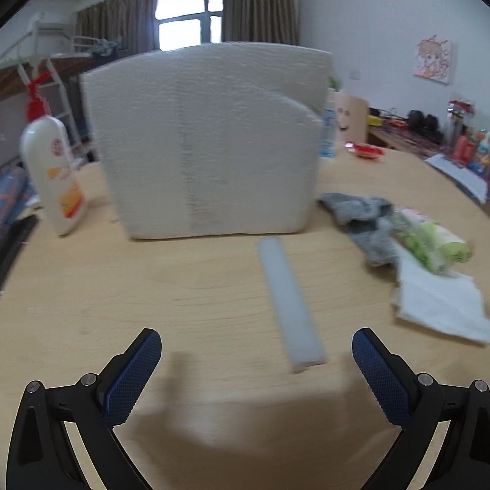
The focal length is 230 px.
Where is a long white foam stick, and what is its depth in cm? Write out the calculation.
Position in the image: (289, 303)
Opposite edges: (272, 308), (302, 297)
Size in pixels = sqrt((302 - 272)**2 + (308 - 297)**2) = 32 px
Real size ~ 2.4 cm
Depth = focal length * real size / size in pixels = 230 * 2.4 / 32 = 17.2 cm
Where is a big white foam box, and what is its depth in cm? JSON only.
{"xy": [208, 150], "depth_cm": 15.1}
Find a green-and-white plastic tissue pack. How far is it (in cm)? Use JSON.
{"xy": [431, 245], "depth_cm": 17.2}
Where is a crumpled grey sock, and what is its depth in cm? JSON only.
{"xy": [360, 222], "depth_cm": 21.2}
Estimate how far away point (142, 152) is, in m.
0.14
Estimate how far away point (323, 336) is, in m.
0.15
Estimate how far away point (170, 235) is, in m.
0.21
